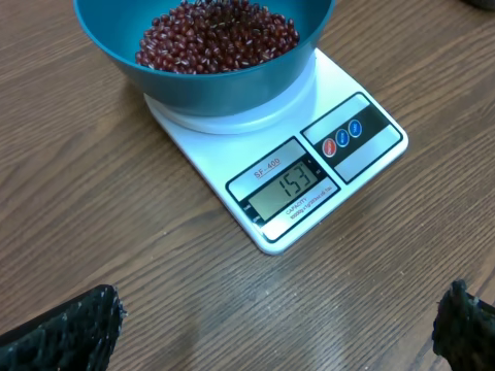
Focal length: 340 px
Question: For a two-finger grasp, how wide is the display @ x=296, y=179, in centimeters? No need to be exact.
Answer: About 2 centimeters.

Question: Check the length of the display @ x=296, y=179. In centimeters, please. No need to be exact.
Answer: About 5 centimeters.

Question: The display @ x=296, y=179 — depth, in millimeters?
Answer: About 249 millimeters.

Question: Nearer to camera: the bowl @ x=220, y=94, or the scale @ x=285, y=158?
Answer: The bowl.

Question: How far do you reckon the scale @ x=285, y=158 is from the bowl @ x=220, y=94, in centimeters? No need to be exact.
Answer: About 8 centimeters.

